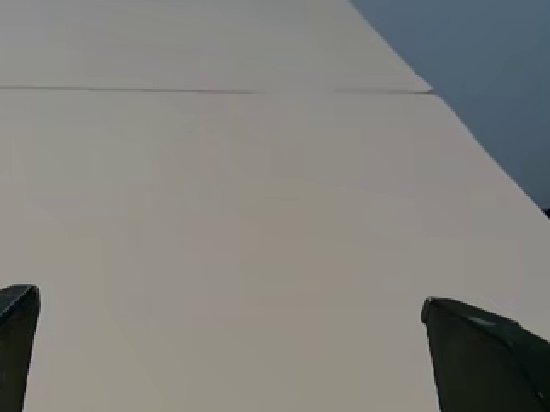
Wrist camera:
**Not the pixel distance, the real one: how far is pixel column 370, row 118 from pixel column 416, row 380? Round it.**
around 10 inches

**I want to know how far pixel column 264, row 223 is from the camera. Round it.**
around 13 inches

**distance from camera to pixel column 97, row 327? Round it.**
around 10 inches

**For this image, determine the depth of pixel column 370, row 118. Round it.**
around 19 inches

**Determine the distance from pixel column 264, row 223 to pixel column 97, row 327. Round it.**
around 4 inches

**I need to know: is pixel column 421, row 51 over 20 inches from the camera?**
yes

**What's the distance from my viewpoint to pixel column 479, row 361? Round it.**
around 4 inches

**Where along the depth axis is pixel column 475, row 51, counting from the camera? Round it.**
around 55 inches

